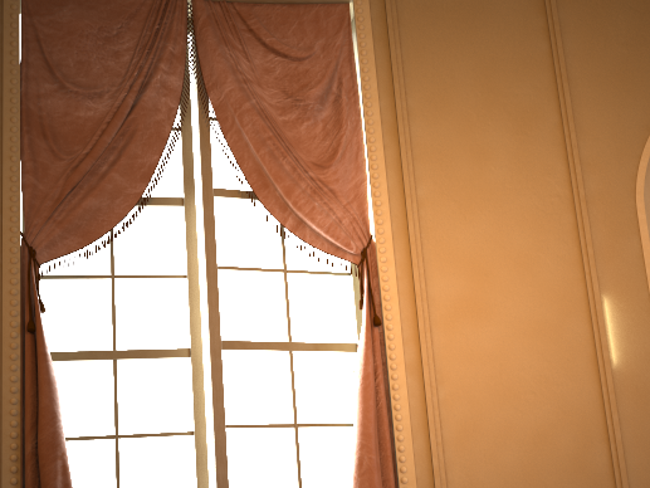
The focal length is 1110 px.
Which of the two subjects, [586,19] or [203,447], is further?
[586,19]

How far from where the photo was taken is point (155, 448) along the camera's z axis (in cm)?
417

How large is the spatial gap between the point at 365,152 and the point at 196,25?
2.79 ft

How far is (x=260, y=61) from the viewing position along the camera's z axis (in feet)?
15.1

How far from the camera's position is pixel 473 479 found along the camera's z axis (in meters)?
4.02

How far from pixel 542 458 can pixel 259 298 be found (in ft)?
4.10

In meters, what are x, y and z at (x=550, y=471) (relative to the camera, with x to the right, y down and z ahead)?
(0.82, 0.83, 3.99)

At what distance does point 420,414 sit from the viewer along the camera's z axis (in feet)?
13.5

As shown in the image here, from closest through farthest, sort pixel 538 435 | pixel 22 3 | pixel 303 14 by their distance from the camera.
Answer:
pixel 538 435 → pixel 22 3 → pixel 303 14

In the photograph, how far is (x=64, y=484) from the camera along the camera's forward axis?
12.2 ft

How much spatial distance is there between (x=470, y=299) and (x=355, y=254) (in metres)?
0.48

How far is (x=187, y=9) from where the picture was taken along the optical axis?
4.63 meters

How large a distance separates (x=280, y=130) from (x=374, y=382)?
43.7 inches

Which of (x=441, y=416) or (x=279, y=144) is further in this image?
(x=279, y=144)

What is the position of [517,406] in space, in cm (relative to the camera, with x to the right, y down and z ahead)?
(72, 61, 408)

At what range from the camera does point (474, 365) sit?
4.16 m

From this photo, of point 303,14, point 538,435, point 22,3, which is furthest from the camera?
point 303,14

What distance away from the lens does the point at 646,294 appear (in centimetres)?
411

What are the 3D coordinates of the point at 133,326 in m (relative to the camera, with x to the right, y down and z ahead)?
(-0.72, 0.32, 4.32)

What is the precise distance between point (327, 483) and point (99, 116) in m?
1.62

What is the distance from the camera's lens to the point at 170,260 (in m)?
4.43

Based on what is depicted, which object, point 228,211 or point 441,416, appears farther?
point 228,211

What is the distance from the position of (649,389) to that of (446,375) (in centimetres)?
75
